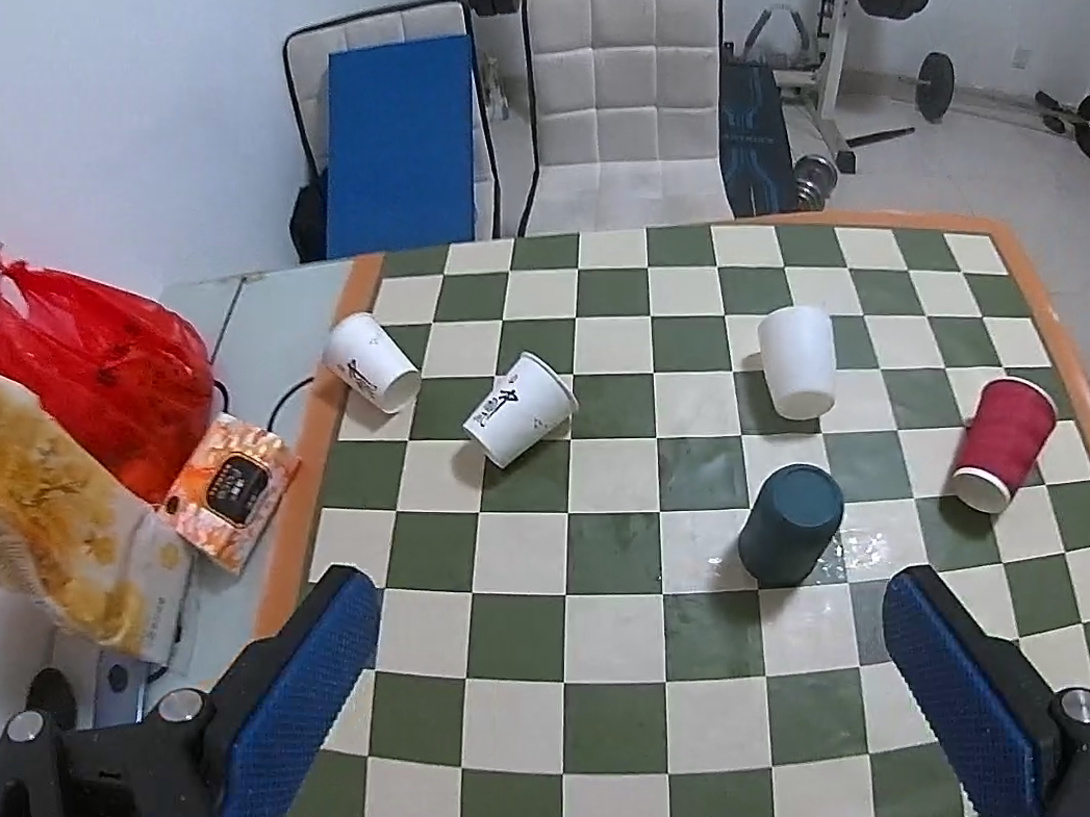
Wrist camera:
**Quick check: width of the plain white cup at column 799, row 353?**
0.067 m.

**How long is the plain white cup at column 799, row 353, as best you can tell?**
0.106 m.

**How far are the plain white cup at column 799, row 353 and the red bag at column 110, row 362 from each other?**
0.665 m.

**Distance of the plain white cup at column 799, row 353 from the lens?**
0.565 m.

